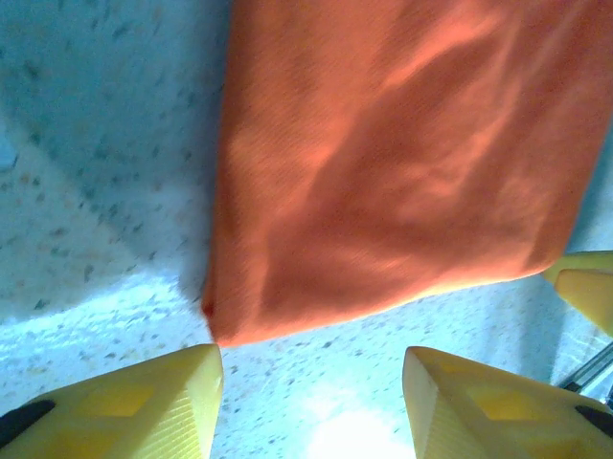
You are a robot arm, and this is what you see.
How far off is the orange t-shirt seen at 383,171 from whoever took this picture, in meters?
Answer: I'd estimate 0.135 meters.
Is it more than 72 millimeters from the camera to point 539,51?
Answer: Yes.
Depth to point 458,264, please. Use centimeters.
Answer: Estimated at 16.5 centimeters.
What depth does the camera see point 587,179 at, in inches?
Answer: It's roughly 8.9 inches from the lens.
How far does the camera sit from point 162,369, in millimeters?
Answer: I'd say 76 millimeters.
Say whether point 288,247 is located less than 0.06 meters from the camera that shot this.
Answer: No.
